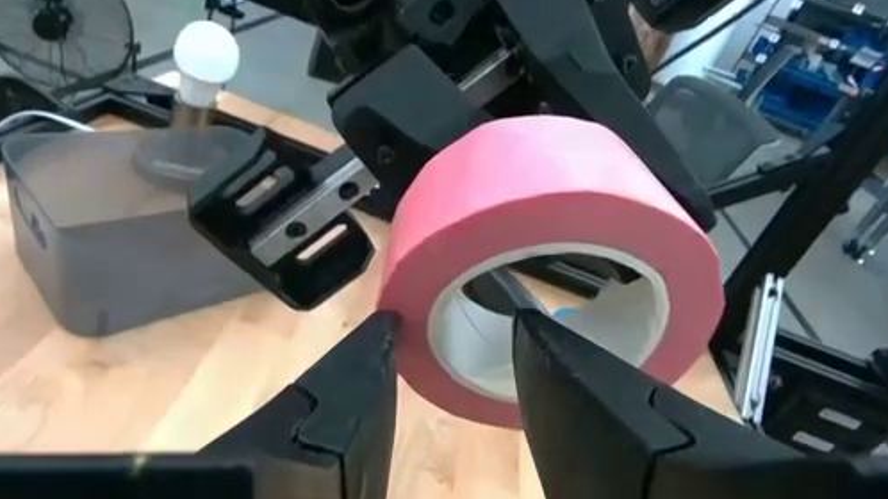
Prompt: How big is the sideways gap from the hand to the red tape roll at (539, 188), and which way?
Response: 1.3 centimetres right

